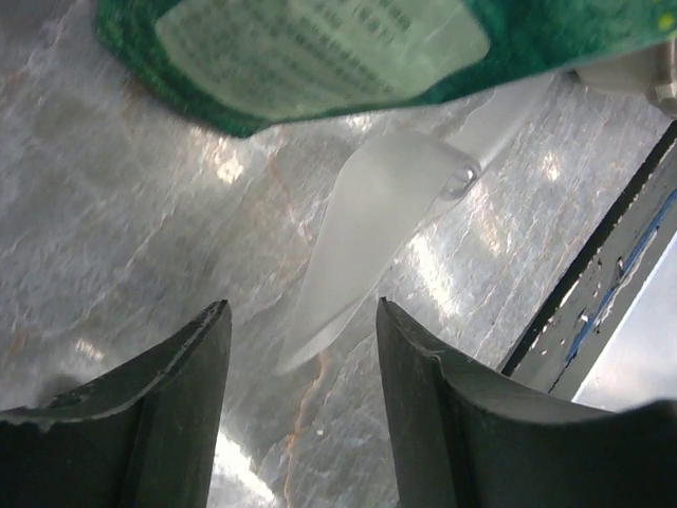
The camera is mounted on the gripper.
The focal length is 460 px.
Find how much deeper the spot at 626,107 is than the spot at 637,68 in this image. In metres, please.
About 0.126 m
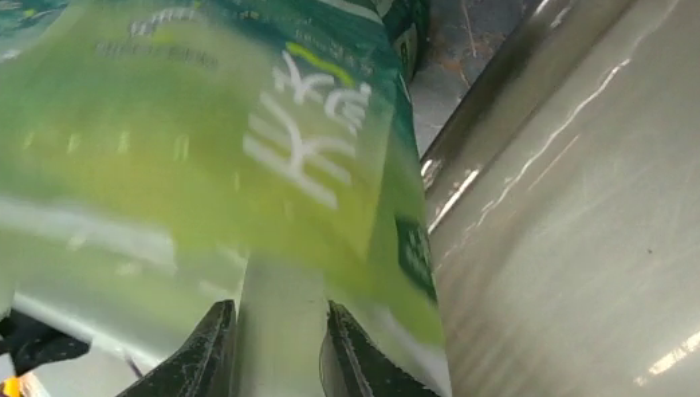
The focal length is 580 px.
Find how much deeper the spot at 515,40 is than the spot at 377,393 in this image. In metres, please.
About 0.122 m
